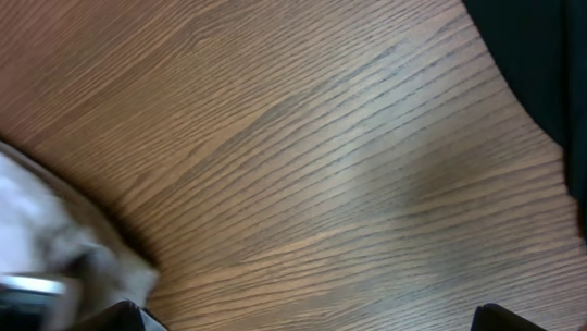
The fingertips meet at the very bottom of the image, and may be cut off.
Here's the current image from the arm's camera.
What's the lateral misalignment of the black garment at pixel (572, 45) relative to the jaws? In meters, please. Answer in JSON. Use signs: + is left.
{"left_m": -0.17}

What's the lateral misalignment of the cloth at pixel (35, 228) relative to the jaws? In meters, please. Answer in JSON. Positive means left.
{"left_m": 0.27}

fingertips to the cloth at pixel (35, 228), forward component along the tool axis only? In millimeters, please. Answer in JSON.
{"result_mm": 224}

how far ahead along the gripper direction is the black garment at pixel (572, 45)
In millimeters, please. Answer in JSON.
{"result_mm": 173}

